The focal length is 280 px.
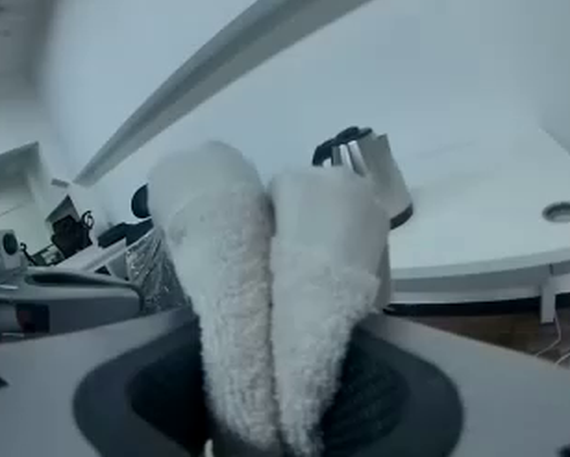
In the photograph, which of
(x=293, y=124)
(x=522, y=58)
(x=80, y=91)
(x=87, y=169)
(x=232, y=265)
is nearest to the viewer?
(x=232, y=265)

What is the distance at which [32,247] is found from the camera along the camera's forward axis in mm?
4005

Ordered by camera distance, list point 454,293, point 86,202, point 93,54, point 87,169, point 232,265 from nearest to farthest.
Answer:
point 232,265 < point 454,293 < point 93,54 < point 87,169 < point 86,202

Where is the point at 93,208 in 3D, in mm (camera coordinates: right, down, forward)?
(-2411, -161, 3116)

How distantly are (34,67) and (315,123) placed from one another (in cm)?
373.0

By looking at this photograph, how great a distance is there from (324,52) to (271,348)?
40.08 inches

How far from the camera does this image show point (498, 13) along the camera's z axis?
0.52 metres

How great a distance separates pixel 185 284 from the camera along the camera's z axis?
0.09 meters

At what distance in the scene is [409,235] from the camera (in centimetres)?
53.0

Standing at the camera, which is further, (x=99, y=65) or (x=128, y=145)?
(x=128, y=145)

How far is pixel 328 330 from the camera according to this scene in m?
0.07

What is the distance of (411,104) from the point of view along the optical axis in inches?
31.66

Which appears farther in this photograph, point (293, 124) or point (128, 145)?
point (128, 145)

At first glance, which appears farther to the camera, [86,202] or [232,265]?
[86,202]

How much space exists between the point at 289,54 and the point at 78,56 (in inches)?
70.67

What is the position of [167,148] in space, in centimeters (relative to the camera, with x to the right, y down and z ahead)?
(-77.3, -49.9, 168.0)

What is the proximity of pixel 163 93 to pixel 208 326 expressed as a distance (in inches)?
61.87

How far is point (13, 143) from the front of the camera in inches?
94.61

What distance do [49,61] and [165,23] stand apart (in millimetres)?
2206

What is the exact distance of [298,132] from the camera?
1.09 meters

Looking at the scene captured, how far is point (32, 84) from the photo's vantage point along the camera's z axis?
2466 mm

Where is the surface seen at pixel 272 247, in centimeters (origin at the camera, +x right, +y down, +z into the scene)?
(-0.4, 0.6, 8.3)

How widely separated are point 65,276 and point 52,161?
3.74 metres
